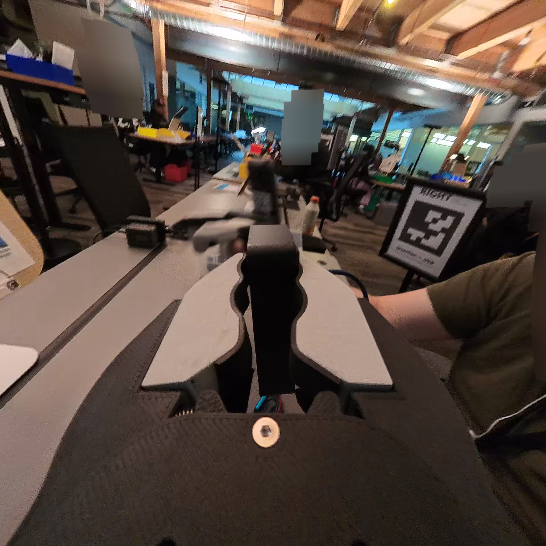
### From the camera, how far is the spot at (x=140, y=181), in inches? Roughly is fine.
158 in

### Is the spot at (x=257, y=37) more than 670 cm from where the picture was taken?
no

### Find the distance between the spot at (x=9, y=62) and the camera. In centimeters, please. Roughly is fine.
152 cm

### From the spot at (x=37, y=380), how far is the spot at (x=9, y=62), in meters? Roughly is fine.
2.42 m

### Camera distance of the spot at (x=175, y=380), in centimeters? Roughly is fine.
6 cm

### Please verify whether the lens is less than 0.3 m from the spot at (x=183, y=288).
no

